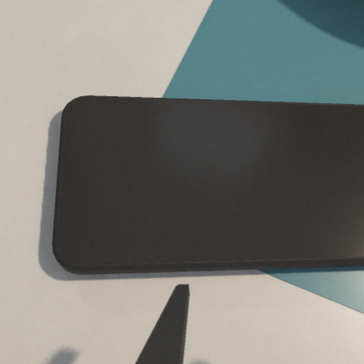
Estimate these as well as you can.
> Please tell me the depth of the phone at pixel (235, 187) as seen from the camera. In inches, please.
Roughly 7.1 inches
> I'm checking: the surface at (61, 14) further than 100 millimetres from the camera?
Yes
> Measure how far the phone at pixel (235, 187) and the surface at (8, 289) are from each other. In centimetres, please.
Roughly 8.6 centimetres
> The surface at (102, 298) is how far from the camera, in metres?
Roughly 0.168 metres
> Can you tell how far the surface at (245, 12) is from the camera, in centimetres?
Roughly 22.6 centimetres
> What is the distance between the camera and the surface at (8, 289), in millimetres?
Roughly 167 millimetres
